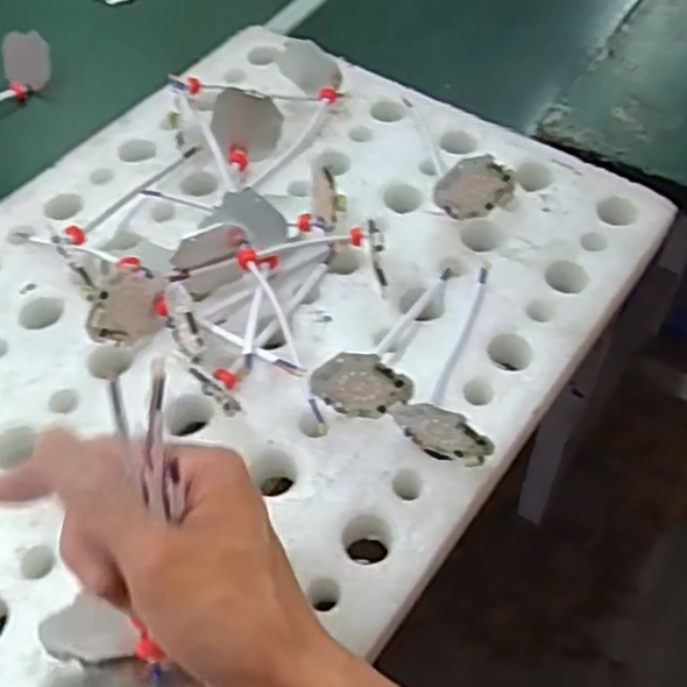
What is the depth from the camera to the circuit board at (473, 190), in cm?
50.5
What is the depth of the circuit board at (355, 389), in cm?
41.3
